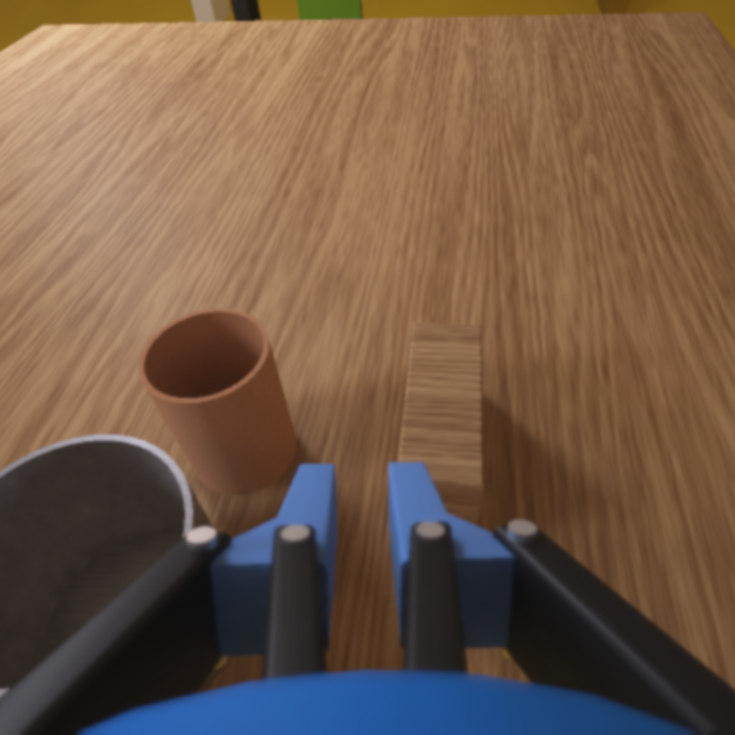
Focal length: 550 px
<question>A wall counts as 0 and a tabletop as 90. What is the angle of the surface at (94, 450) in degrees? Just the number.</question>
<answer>1</answer>
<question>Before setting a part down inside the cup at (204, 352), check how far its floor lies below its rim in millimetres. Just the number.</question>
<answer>68</answer>
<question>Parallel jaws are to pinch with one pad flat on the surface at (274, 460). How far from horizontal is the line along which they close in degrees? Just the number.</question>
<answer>1</answer>
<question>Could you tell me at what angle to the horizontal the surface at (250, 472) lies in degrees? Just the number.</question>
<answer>89</answer>
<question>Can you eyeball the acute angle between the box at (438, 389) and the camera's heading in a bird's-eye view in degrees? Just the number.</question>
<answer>12</answer>
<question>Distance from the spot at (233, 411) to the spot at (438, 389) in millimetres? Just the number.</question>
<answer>86</answer>
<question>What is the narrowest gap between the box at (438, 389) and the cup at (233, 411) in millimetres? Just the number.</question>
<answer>55</answer>
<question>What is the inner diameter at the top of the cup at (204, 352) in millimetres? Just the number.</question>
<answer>49</answer>
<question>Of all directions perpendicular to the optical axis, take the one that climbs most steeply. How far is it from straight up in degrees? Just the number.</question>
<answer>48</answer>
